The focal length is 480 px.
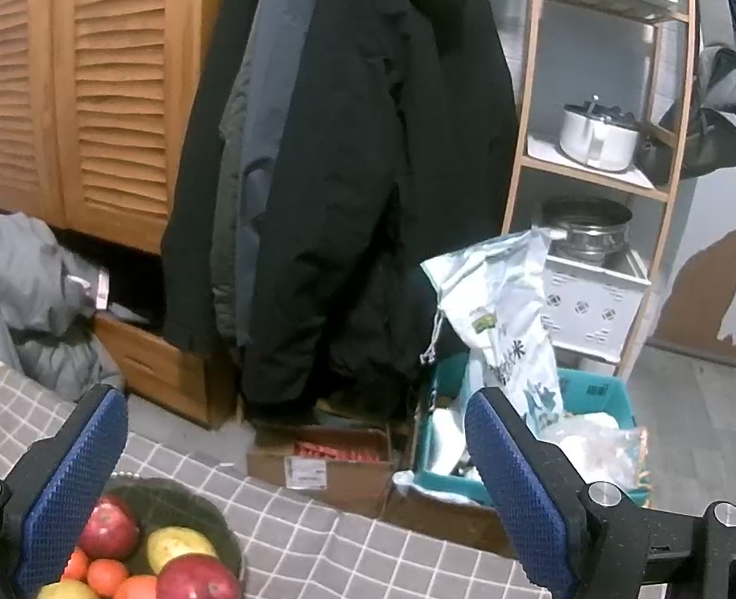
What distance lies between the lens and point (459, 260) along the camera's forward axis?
616 millimetres

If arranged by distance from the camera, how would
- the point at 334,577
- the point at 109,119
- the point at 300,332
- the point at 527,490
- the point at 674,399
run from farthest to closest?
the point at 674,399
the point at 109,119
the point at 300,332
the point at 334,577
the point at 527,490

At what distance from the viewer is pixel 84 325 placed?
101.4 centimetres

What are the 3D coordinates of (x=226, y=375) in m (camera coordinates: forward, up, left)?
(1.036, -0.171, 0.310)

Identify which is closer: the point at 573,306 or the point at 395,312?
the point at 395,312

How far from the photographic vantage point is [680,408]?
1.31 m

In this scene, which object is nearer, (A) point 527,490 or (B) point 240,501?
(A) point 527,490

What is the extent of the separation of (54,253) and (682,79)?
49.49 inches

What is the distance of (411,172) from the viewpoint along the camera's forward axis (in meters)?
0.65

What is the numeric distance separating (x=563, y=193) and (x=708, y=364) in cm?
115.8

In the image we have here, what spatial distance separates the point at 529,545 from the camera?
0.08m

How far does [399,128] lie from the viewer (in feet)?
2.10

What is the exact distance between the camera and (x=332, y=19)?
57.2 centimetres

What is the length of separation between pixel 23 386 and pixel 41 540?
27.00 inches

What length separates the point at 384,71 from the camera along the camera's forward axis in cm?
60.7

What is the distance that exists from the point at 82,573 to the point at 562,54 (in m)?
1.21

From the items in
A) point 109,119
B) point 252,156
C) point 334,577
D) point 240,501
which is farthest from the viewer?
point 109,119

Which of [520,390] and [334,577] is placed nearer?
[334,577]

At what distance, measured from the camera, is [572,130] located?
0.78 m

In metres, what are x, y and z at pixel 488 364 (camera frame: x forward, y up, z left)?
(0.640, -0.088, -0.164)

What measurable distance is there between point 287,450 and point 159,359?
13.83 inches

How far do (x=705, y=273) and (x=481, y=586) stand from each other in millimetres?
1538

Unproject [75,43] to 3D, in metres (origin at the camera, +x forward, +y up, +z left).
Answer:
(0.713, 0.492, 0.550)
